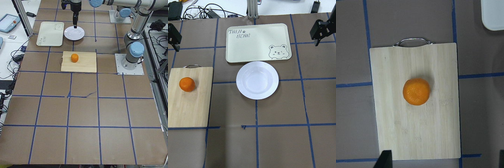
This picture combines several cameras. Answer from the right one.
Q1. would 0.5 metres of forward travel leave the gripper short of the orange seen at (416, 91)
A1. no

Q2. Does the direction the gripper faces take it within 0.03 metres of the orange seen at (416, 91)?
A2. no

